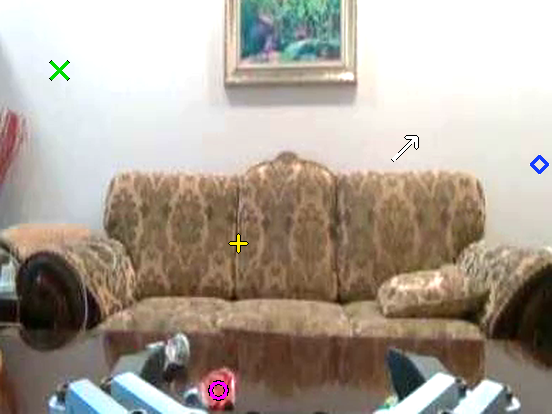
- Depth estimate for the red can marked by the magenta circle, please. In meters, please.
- 0.86 m
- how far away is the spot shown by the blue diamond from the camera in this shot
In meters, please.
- 2.72 m
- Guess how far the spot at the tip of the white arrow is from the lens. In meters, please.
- 2.76 m
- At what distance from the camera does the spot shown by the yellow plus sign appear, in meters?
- 2.47 m
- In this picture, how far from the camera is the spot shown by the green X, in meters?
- 2.84 m
